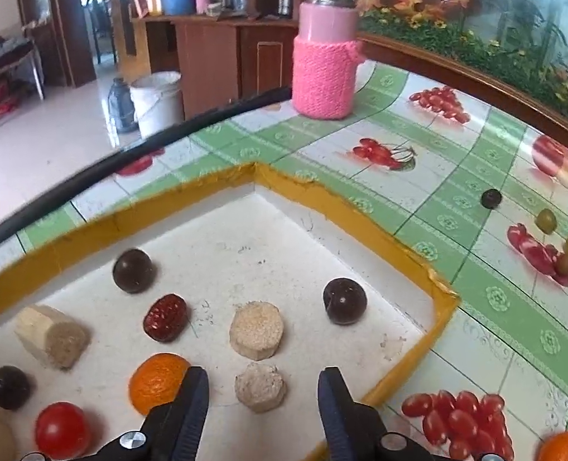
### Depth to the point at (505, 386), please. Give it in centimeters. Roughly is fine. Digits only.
17

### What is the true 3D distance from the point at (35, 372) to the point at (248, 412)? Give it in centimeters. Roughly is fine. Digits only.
13

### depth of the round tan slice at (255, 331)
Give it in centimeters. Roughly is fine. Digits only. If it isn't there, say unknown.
17

